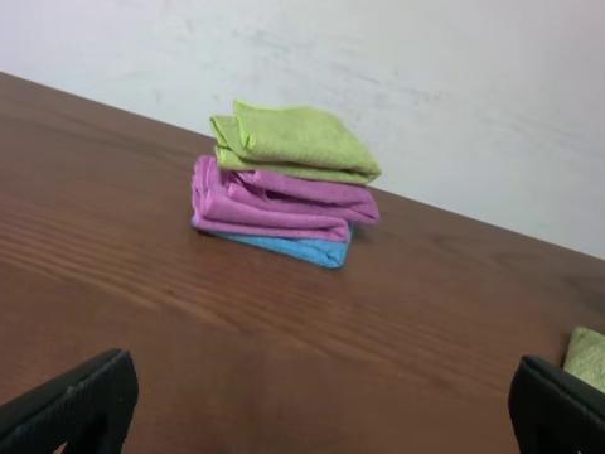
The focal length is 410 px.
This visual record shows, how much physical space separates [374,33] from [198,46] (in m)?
0.25

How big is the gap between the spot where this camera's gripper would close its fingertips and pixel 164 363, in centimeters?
21.0

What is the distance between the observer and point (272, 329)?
12.79 inches

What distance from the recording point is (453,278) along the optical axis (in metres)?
0.46

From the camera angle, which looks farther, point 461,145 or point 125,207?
point 461,145

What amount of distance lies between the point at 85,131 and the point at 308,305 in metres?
0.37

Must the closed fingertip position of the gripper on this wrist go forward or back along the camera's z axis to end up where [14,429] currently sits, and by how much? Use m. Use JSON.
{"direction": "back", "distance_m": 0.033}

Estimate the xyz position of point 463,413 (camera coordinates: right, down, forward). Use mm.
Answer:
(122, 141, 304)

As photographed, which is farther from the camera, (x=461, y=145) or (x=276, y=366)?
(x=461, y=145)

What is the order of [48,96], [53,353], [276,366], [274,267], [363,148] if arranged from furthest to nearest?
[48,96] > [363,148] > [274,267] > [276,366] > [53,353]

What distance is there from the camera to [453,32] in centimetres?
53.7

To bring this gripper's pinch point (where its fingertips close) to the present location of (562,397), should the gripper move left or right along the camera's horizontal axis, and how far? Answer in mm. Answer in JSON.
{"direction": "right", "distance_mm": 45}

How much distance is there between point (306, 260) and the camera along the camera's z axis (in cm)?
41.4

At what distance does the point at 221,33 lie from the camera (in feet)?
1.88

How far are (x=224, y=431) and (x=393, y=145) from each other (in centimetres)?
48.0

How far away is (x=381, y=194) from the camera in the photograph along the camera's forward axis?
604mm

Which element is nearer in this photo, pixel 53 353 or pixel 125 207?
pixel 53 353

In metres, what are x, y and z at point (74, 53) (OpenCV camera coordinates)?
(-0.329, -0.251, 0.604)

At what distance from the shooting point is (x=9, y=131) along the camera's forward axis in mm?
471

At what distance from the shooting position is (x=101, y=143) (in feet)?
1.67

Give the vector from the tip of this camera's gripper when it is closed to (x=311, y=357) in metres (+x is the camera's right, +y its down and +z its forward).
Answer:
(0.004, 0.065, 0.217)

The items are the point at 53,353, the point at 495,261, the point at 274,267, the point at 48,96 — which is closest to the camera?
the point at 53,353

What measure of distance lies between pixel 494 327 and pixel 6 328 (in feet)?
1.34

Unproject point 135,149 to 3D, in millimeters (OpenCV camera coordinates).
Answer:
(-206, -96, 517)

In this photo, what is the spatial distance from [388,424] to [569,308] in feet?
1.08

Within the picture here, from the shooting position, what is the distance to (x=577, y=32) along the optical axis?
0.52 meters

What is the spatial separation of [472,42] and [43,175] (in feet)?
1.77
